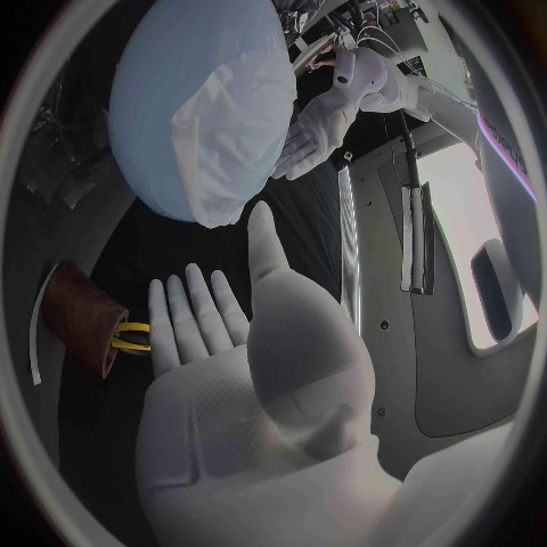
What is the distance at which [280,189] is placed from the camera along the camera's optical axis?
42.62 inches

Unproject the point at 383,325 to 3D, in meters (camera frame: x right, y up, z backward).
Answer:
(0.962, -0.355, -1.050)

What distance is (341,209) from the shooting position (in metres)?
2.045

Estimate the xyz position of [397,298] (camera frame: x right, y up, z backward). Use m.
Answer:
(1.111, -0.176, -1.050)

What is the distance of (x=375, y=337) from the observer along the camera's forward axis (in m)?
1.058

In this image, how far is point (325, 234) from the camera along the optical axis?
1483 mm

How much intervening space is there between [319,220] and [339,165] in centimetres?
194.1

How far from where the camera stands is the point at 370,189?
1810 millimetres

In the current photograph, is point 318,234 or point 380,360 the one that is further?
point 318,234

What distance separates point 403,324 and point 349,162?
2.641m

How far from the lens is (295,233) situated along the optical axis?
3.678 ft

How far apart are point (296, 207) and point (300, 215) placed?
0.197 ft

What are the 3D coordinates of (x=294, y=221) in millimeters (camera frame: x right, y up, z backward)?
(196, 312, -1134)

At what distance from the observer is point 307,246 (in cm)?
119.8

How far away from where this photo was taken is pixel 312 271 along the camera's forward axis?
3.918 feet

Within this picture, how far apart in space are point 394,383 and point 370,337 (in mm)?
370

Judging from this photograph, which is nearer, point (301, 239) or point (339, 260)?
point (301, 239)

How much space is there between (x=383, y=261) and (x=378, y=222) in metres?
0.469

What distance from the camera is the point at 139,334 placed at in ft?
0.506

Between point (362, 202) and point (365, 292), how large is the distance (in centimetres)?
114.8
